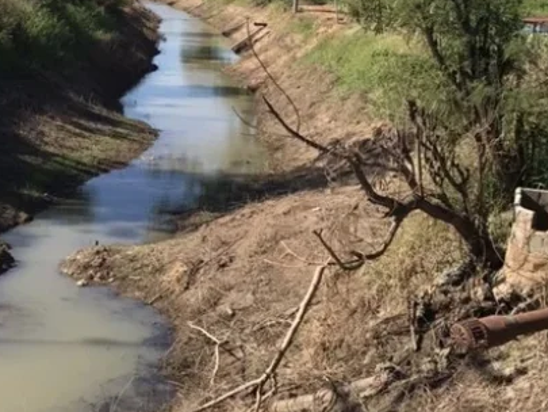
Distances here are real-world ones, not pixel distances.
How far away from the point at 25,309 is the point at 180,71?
2628cm

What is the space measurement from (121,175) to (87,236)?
4093 mm

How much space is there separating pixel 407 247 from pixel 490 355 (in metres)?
2.02

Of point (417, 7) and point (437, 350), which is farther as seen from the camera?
point (417, 7)

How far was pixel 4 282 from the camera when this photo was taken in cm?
1239

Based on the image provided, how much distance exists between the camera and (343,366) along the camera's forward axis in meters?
8.32

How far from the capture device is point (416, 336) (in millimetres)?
7863

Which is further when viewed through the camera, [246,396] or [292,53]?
[292,53]

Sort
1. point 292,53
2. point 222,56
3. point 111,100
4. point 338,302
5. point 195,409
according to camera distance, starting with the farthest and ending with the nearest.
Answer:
point 222,56
point 292,53
point 111,100
point 338,302
point 195,409

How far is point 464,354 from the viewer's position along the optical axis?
7.28 metres

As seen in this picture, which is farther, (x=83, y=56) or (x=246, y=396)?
(x=83, y=56)

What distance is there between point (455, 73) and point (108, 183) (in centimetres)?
935

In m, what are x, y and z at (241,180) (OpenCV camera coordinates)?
(-0.60, -0.47, 18.14)

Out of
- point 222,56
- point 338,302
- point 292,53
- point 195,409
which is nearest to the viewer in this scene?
point 195,409

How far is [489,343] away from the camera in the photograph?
513cm

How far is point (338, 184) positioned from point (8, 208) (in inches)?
205

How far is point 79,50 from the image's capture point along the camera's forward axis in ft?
92.9

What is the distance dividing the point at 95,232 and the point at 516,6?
7.45 metres

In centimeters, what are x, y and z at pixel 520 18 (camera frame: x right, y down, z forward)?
(248, -189, 999)

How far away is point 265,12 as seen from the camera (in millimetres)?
46393

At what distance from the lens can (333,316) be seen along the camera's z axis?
916 cm

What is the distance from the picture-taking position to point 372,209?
36.9 ft

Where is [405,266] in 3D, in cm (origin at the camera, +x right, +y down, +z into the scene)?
(118, 54, 894)
